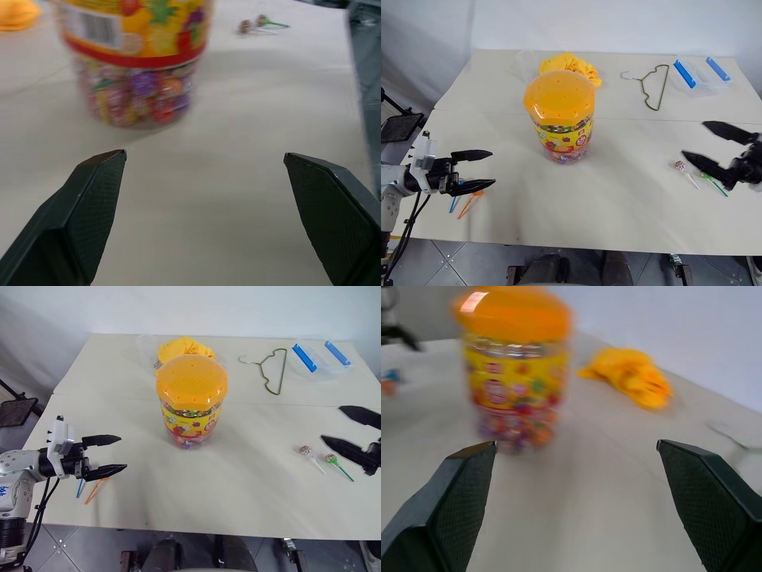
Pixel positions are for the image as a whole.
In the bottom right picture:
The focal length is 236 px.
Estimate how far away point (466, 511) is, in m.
0.070
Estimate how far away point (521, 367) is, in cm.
27.4
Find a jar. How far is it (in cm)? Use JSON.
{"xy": [515, 369], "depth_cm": 27.4}
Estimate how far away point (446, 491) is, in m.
0.062
